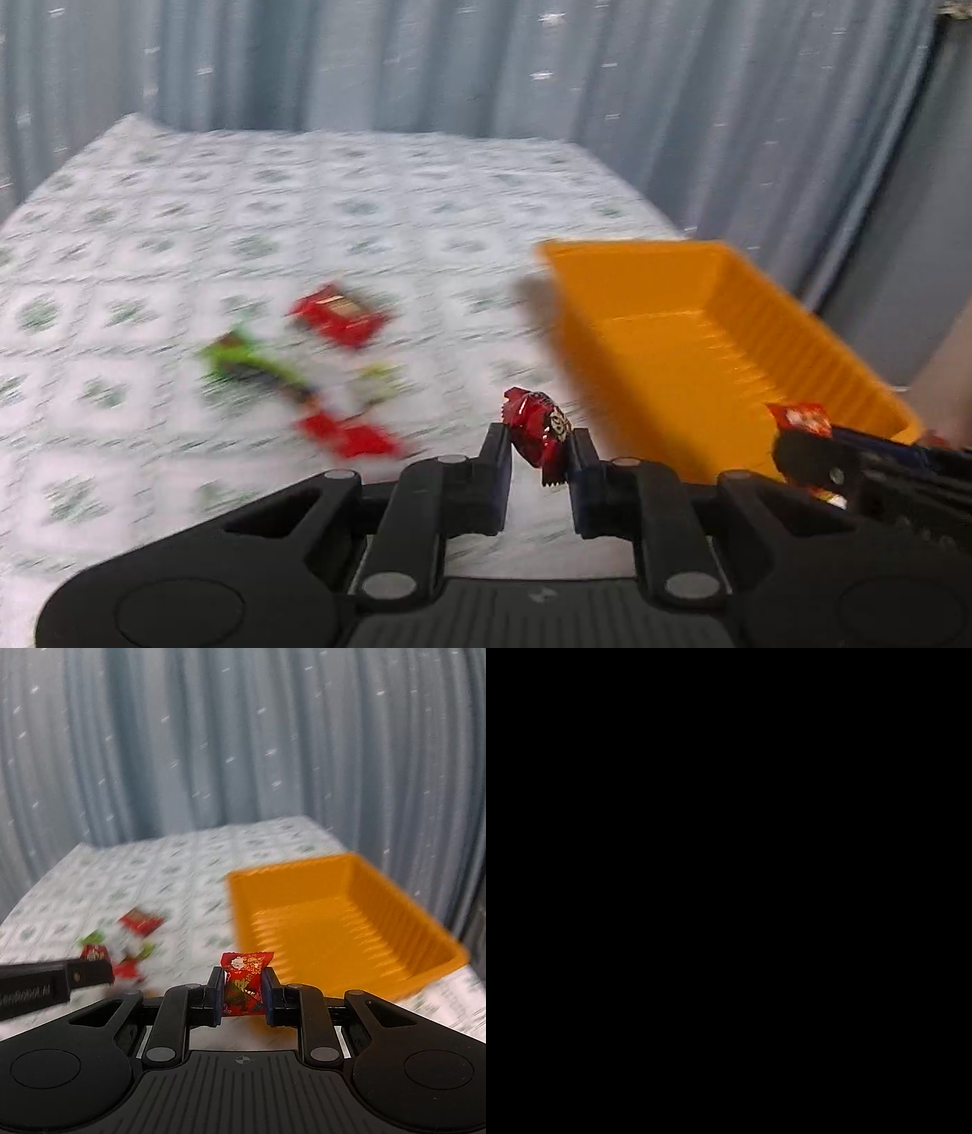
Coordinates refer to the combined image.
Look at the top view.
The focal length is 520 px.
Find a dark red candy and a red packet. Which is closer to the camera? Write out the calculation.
Dark red candy: at (537, 431), depth ≈ 14.8 cm
Red packet: at (338, 315), depth ≈ 34.4 cm
Depths: 14.8 < 34.4
Closer: dark red candy
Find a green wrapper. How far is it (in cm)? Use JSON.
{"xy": [243, 360], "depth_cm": 28.2}
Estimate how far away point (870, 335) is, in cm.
117.9
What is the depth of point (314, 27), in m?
0.634
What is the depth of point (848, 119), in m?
1.085
